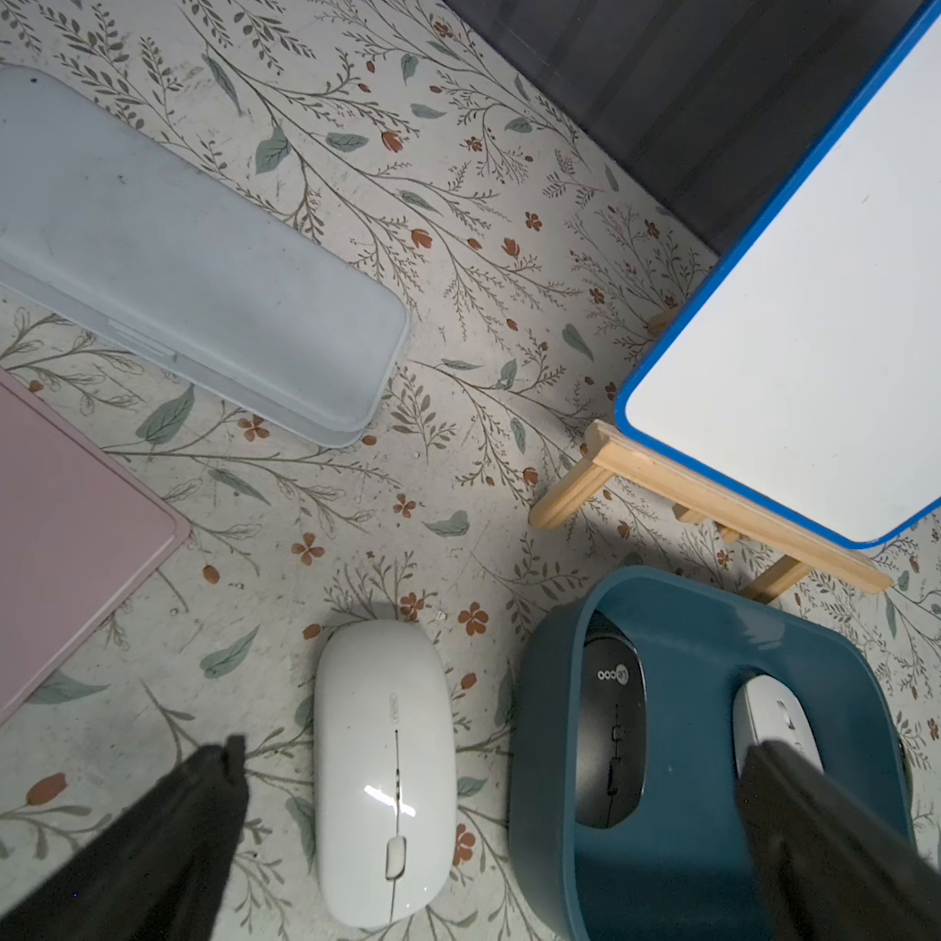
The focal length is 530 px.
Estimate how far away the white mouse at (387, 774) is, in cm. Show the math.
Real size ≈ 5.7 cm
Opposite edges: (314, 775), (454, 774)
Size in the image = √((454 - 314)² + (775 - 774)²) = 140 px
Depth = focal length · real size / size in the image = 530 · 5.7 / 140 = 21.6 cm
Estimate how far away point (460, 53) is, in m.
0.439
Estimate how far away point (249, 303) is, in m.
0.247
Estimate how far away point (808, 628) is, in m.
0.315
